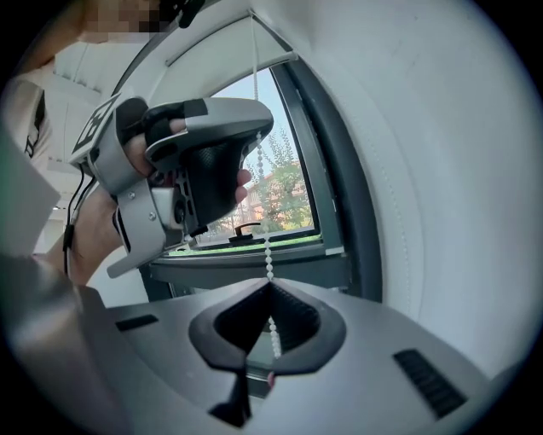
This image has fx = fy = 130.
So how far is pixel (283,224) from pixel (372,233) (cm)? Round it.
35 centimeters.
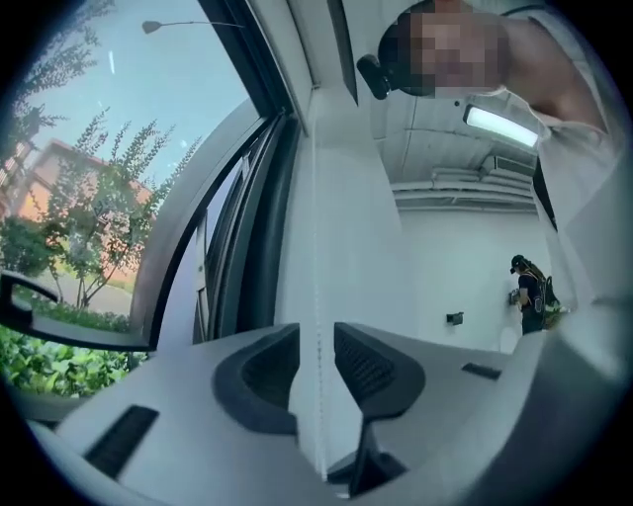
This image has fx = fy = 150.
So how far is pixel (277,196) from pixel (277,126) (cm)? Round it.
27 centimeters.
